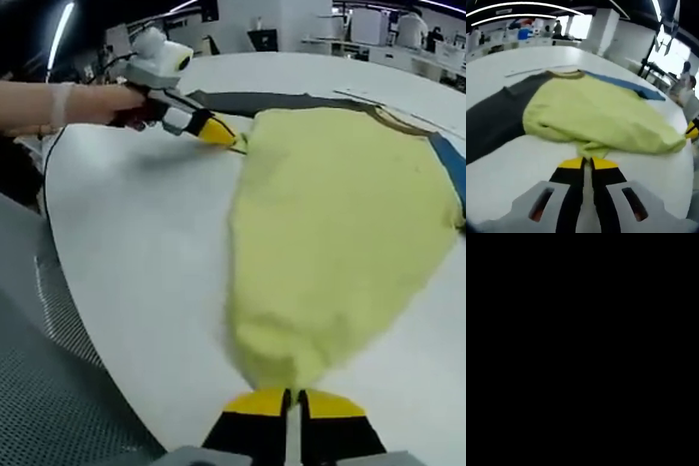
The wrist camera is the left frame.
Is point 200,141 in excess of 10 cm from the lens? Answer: Yep.
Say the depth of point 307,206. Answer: 20.4 cm.
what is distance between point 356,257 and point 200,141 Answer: 28.8 cm.
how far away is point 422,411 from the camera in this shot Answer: 8.8 cm.
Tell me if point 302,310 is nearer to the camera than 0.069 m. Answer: Nope.
